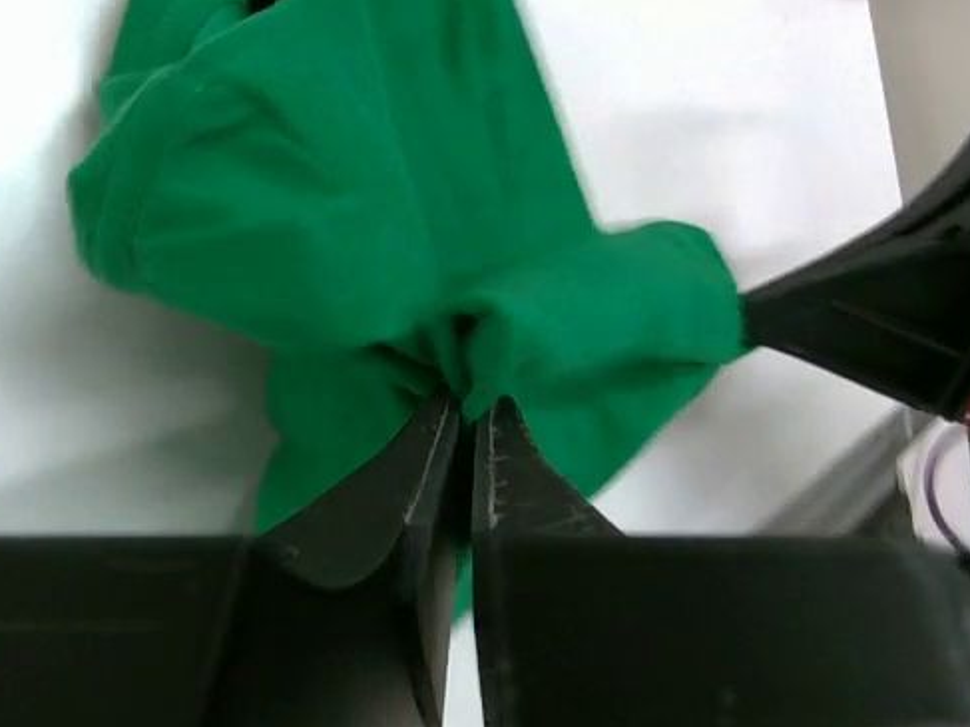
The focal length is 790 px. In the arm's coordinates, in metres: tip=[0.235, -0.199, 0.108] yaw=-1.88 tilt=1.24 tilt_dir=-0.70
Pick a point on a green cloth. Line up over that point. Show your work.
Green cloth: at (329, 174)
Going straight down, the gripper lands at: (276, 423)
Error right in the picture ~ -0.014 m (measured parallel to the ground, though from here the point appears right of the landing spot)
Error up in the picture ~ 0.051 m
Picture right, in the arm's axes = (cos(yaw), sin(yaw)) = (cos(-1.88), sin(-1.88)) = (-0.304, -0.953)
Picture up, in the arm's axes = (-sin(yaw), cos(yaw)) = (0.953, -0.304)
Move = error right * picture right + error up * picture up = -0.014 * (-0.304, -0.953) + 0.051 * (0.953, -0.304) = (0.053, -0.002) m
New position = tip + move = (0.235, -0.199) + (0.053, -0.002) = (0.288, -0.201) m
Distance to move = sqrt(0.053**2 + (-0.002)**2) = 0.053 m
Already lined up (within 0.02 m)? 0.053 >= 0.02, so no
